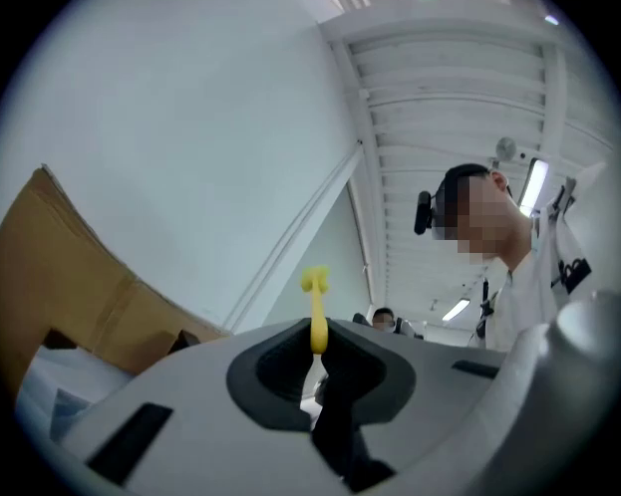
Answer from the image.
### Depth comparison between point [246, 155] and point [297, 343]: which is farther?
point [246, 155]

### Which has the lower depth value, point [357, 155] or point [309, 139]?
point [309, 139]

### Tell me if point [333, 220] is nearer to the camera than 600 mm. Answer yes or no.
No.

